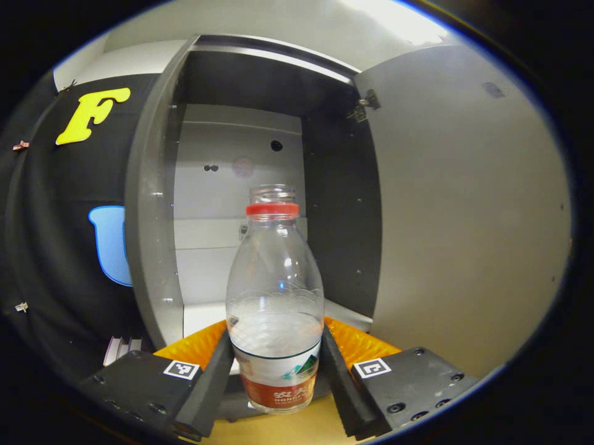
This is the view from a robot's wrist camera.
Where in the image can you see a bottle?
276,290
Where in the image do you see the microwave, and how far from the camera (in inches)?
not in this picture
